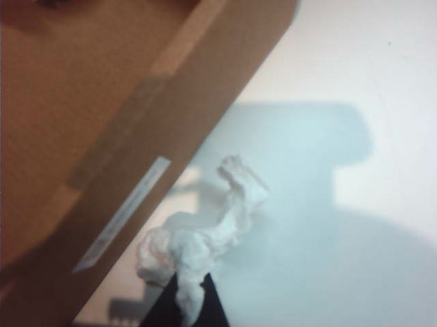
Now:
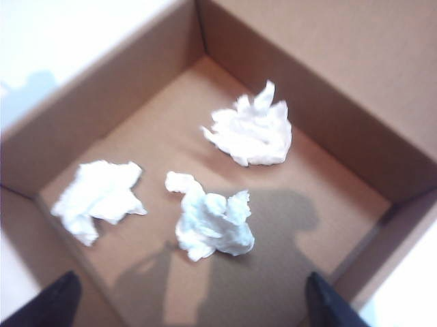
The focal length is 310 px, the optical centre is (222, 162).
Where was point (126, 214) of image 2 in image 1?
out of view
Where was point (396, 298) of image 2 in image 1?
[274, 156]
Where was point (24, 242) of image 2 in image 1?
out of view
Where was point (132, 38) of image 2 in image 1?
out of view
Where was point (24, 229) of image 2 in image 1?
out of view
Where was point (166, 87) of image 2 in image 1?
out of view
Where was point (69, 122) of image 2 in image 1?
out of view
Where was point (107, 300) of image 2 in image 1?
out of view
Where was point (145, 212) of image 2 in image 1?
out of view
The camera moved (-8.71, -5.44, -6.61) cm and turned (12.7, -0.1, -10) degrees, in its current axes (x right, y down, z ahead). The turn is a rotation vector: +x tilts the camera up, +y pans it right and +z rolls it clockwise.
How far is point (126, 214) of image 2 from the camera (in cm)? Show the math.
In image 1: out of view, so can't triangulate
Estimated depth ≈ 22.4 cm
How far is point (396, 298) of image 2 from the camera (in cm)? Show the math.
In image 1: (274, 156)
Lens distortion: small
With the camera's turn undone = (274, 156) rotated by (-12.7, 0.1, 10) degrees = (270, 235)
Shift in x = 270 - 396 = -126 px
Pixels from centre = 270 - 222 = 48 px
Depth = (focal length · move right - pixels from centre · move ahead) / shift = (310 · (-8.71) - 48 · (-6.61)) / (-126) = (-2700.1 - (-317.28)) / (-126) = -2382.82 / (-126) = 18.9 cm
